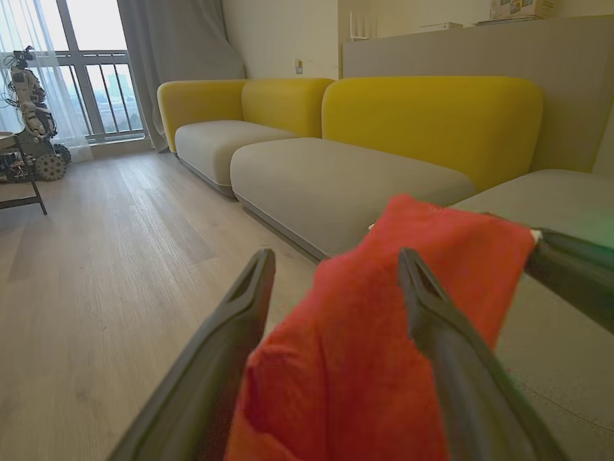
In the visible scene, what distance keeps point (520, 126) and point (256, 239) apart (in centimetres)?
119.0

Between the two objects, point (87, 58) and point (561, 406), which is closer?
point (561, 406)

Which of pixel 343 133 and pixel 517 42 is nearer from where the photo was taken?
pixel 517 42

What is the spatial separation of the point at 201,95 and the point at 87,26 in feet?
4.58

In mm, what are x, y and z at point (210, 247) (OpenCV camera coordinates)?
(-422, 73, 1444)

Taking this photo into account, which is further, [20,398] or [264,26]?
[264,26]

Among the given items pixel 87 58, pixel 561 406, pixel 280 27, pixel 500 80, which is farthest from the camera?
pixel 87 58

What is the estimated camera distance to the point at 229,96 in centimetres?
276.7

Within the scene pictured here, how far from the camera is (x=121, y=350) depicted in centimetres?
93.6

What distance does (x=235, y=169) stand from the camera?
1664 mm

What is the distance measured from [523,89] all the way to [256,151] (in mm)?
1159

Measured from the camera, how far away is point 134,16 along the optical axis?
2.96 m

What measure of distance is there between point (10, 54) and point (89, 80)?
683 millimetres

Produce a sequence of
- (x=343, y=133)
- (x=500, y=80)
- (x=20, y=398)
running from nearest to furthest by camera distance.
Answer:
(x=20, y=398)
(x=500, y=80)
(x=343, y=133)

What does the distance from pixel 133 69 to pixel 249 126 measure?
1774 millimetres

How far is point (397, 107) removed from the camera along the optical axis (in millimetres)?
1399

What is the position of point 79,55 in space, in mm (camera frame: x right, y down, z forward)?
(-2107, -1627, 3012)

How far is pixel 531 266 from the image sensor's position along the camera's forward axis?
13.7cm

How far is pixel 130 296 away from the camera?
1.17 metres

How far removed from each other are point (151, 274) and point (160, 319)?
0.30m

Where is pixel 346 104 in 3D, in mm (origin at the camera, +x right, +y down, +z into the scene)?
(218, -696, 1695)

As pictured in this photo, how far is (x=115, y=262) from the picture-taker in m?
1.39

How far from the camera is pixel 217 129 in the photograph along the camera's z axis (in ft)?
7.15
